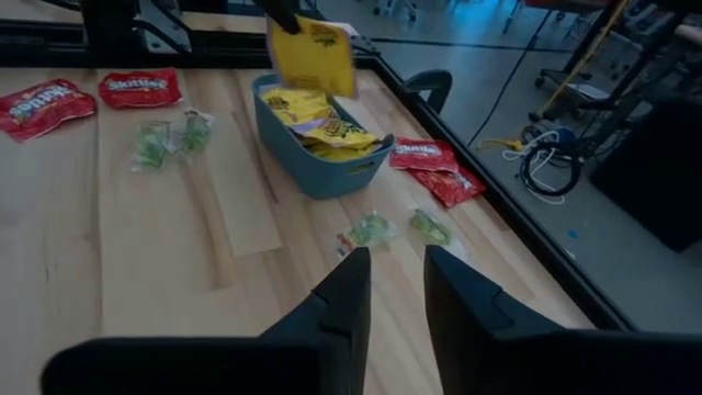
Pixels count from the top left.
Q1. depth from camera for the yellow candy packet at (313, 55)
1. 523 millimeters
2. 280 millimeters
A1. 2.

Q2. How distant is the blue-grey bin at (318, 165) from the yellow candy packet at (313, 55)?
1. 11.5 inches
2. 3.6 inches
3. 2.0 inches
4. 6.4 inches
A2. 2.

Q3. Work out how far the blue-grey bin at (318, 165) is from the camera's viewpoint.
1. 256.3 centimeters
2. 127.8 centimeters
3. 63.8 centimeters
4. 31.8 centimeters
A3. 4.

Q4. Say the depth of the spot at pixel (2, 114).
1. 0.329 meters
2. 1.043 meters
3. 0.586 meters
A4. 1.

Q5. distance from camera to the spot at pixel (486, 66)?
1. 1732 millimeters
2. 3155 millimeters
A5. 2.

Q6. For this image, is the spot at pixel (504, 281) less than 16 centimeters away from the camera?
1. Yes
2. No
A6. 2.

